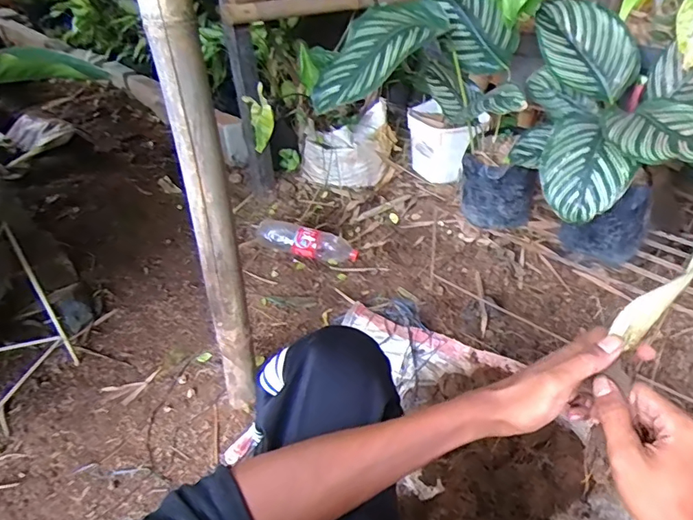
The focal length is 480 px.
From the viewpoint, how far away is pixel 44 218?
62.12 inches

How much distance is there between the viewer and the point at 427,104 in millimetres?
1885

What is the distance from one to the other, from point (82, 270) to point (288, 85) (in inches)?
47.45

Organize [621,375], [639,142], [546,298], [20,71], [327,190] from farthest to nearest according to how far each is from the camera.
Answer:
[327,190] > [546,298] > [20,71] > [639,142] > [621,375]

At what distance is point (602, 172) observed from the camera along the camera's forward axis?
0.739 metres

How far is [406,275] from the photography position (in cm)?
141.3

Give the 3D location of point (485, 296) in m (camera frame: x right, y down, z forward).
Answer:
(0.369, 0.097, 1.279)

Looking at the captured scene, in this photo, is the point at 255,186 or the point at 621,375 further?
the point at 255,186

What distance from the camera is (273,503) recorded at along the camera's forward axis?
361 mm

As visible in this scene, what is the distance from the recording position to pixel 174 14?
57.5cm

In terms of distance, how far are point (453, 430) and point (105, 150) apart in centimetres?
209.6

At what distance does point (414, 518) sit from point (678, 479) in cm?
58.8

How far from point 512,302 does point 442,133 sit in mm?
679

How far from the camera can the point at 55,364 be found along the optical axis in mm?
1138

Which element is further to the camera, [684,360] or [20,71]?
[684,360]

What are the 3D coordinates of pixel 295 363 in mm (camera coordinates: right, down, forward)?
(-49, 100, 466)

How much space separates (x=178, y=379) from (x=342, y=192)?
918 millimetres

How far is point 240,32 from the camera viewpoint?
141.7cm

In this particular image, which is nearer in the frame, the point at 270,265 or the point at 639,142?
the point at 639,142

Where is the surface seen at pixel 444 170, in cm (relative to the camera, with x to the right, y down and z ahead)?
(35.1, -31.7, 172.6)

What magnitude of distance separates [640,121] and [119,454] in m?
1.092

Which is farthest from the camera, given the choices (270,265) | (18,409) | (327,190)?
(327,190)

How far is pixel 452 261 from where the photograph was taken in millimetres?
1424
